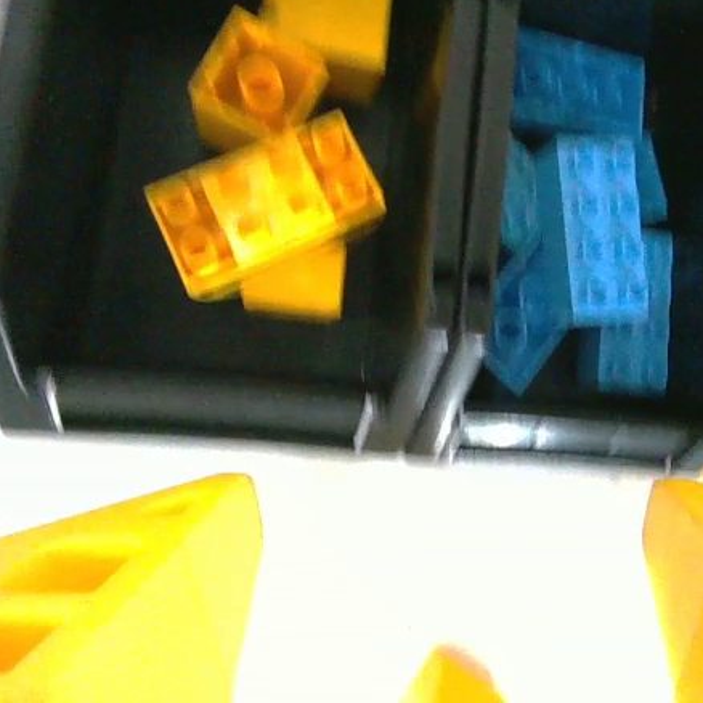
Exchanging the yellow lego @ (259, 84) with the blue brick @ (586, 193), does the yellow lego @ (259, 84) travel toward the image's right or left side?
Answer: right
To slide the yellow lego @ (259, 84) until it touches the blue brick @ (586, 193), which way, right or left, must the yellow lego @ (259, 84) be pushed as seen in the image?
Answer: right
